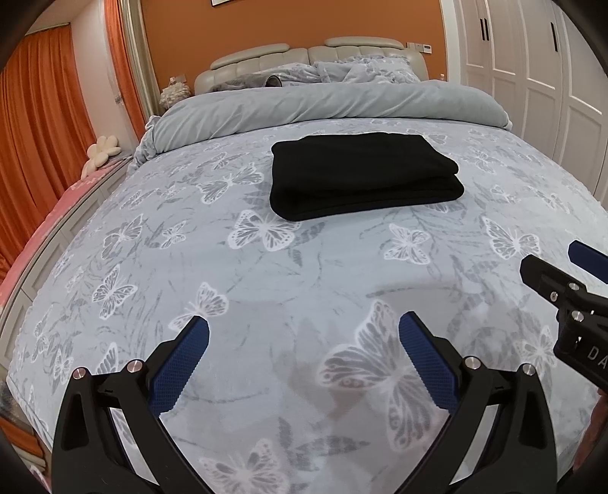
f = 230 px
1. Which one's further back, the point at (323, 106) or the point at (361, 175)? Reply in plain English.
My answer is the point at (323, 106).
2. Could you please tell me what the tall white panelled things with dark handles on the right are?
They appear to be wardrobe doors.
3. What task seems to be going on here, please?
Probably folding or picking up black fabric.
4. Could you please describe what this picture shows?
A robotic gripper with blue pads reaches over a bed with a butterfly-print sheet, on which a folded black cloth item lies, in a bedroom with orange curtains and white wardrobe doors.
